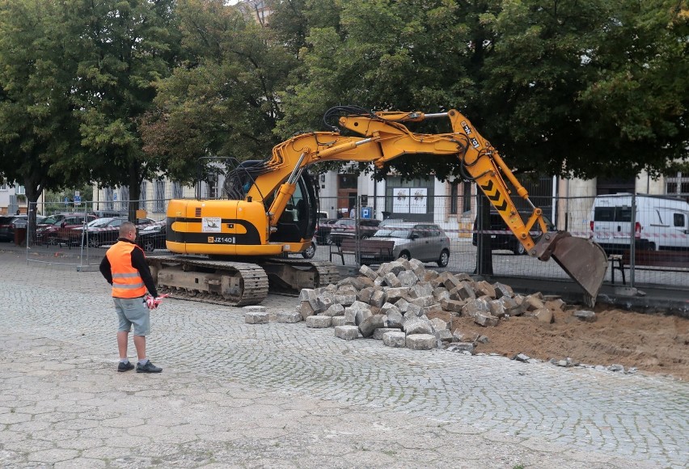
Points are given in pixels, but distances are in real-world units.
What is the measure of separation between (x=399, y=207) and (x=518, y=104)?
397cm

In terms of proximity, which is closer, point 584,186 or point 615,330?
point 615,330

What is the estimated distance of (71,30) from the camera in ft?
75.6

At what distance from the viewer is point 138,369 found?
779 centimetres

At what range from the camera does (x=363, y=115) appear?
44.1 feet

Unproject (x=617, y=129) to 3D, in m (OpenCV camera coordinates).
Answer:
(5.35, -2.05, 13.83)

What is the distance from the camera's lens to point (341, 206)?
18.5 meters

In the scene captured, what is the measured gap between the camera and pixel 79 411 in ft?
20.6

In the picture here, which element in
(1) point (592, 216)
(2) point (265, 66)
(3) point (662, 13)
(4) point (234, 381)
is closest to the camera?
(4) point (234, 381)

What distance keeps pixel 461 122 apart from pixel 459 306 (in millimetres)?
3643

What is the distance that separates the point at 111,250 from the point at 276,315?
14.1ft

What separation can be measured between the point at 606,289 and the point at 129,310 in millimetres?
9303

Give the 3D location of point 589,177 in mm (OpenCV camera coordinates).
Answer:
(5701, -1324, 16375)

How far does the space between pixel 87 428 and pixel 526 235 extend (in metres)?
8.84

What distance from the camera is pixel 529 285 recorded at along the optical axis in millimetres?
15109

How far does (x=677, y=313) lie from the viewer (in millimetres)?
12180

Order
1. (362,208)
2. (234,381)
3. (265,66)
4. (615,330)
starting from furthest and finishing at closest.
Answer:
(265,66)
(362,208)
(615,330)
(234,381)

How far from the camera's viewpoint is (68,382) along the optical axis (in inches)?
288

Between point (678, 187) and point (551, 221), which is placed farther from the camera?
point (678, 187)

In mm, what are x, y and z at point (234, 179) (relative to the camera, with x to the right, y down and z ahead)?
(-2288, -1157, 14719)

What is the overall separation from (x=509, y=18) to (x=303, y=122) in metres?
5.82

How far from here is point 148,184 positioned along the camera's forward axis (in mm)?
52594

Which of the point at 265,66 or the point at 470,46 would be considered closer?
the point at 470,46
